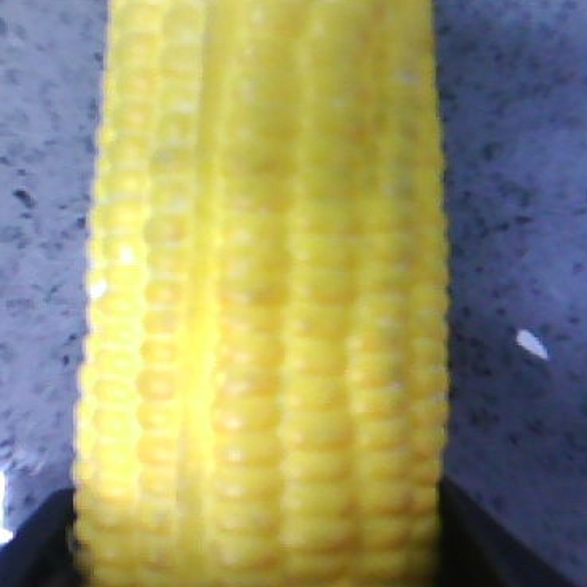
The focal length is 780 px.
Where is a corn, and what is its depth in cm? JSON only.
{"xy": [261, 415], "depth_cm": 8.5}
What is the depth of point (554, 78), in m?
0.162
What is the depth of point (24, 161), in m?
0.160
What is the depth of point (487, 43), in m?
0.162
